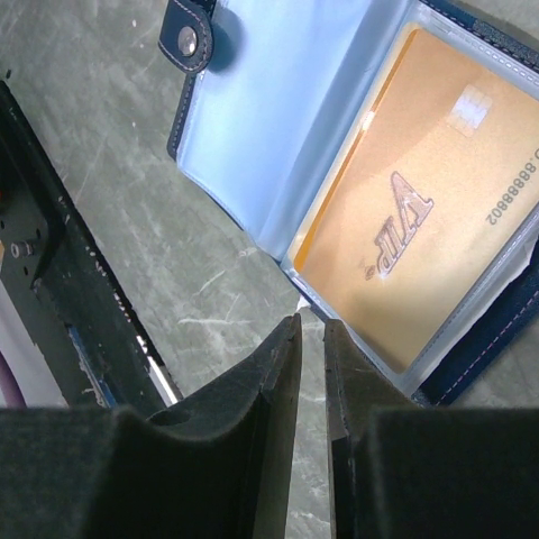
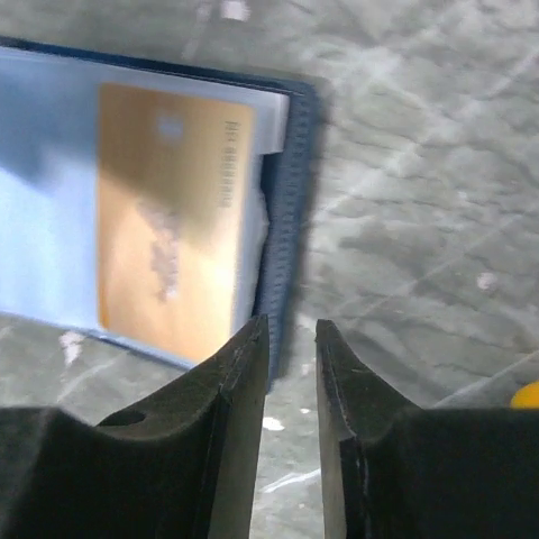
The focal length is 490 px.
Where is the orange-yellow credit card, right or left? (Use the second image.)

Left

